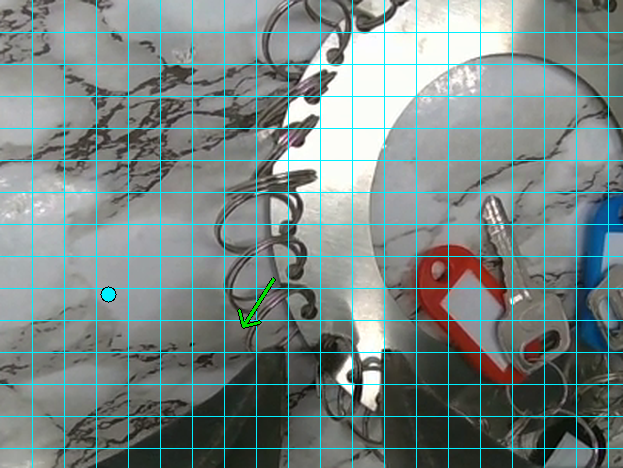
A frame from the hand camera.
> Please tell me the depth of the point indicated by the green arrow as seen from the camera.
Somewhere near 16 cm.
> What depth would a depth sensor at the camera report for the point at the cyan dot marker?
Depth: 15 cm.
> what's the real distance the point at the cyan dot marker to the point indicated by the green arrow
3 cm
